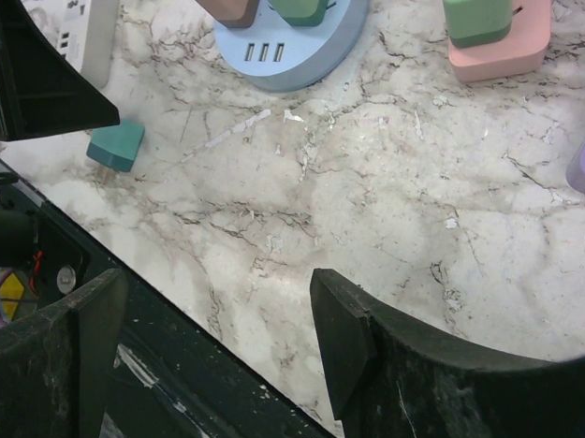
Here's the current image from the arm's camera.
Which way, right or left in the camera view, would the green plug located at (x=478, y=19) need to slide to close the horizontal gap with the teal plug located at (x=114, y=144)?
left
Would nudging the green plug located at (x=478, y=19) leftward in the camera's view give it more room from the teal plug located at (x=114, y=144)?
no
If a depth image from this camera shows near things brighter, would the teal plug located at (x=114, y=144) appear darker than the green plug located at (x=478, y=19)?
yes
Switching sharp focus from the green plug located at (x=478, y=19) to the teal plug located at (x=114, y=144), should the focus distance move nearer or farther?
farther
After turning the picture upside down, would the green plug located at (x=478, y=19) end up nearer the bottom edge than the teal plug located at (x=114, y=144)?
yes
